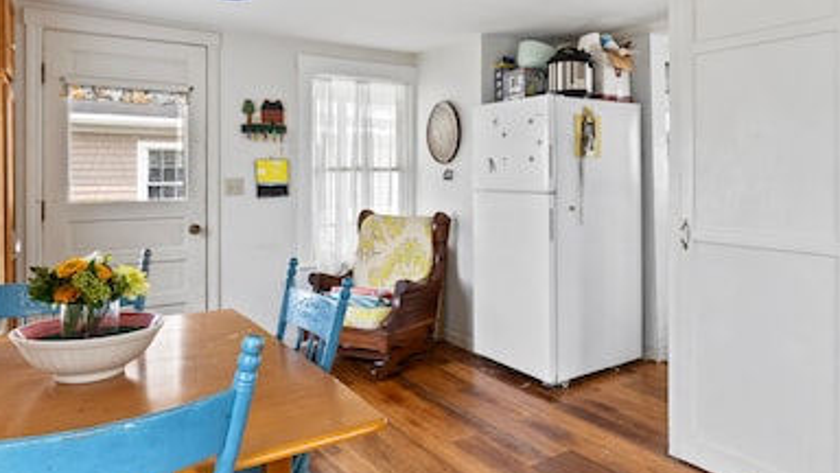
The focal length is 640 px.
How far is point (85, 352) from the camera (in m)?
1.483
